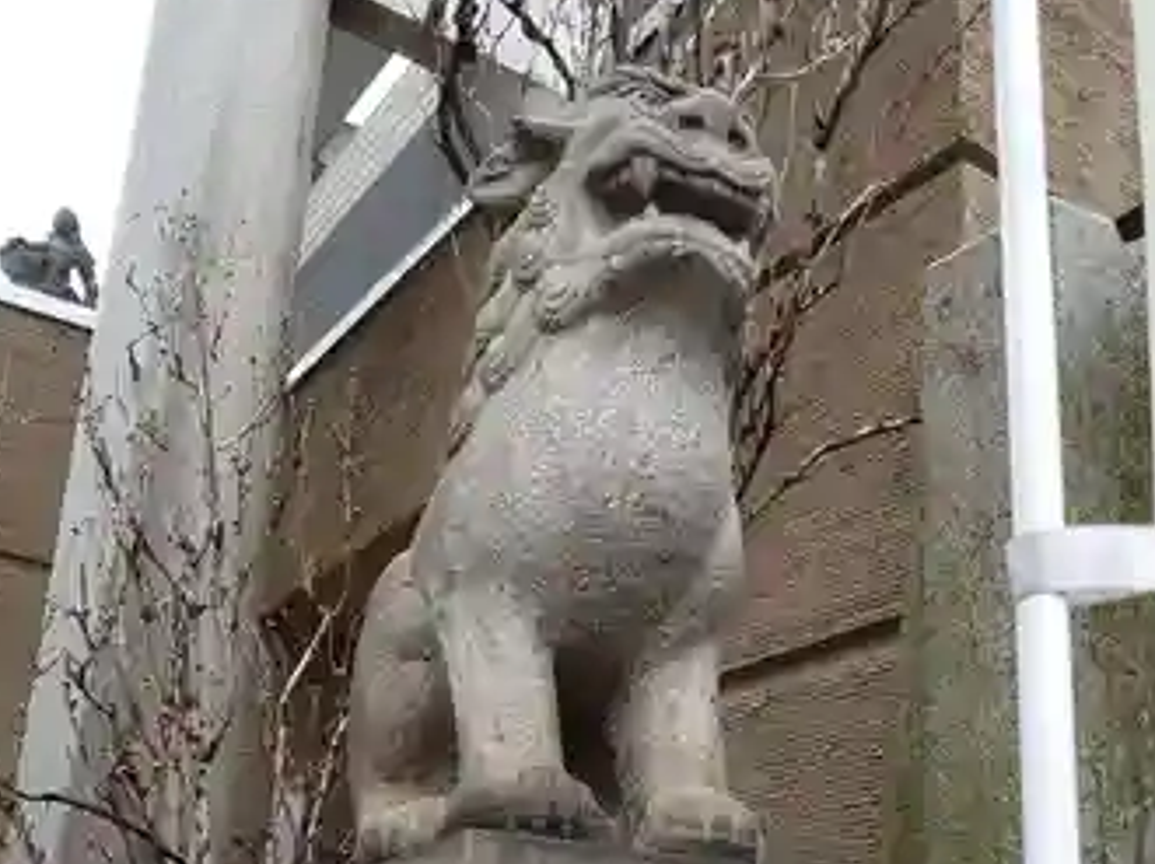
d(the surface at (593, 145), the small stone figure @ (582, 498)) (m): 0.4
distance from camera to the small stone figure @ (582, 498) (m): 2.6
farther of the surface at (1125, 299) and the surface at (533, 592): surface at (1125, 299)
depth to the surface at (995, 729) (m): 3.0
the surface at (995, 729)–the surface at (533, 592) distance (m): 0.7
